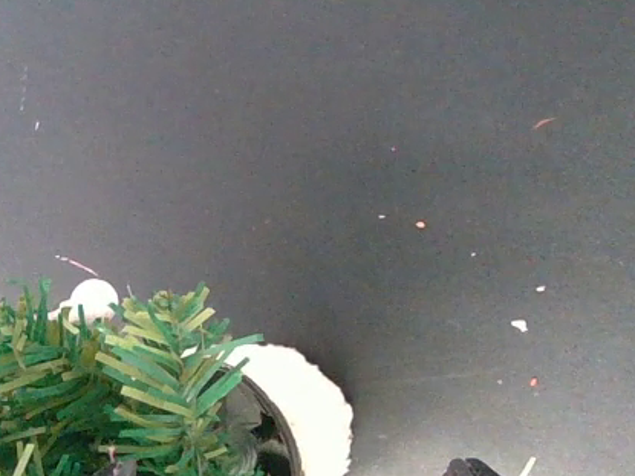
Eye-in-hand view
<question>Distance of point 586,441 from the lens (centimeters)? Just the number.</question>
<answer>25.1</answer>
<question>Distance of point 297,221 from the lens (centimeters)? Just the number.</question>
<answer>31.2</answer>
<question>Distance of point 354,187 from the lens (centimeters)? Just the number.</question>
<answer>29.8</answer>
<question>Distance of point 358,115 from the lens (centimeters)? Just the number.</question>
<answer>29.8</answer>
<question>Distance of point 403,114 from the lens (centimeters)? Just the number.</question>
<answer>28.8</answer>
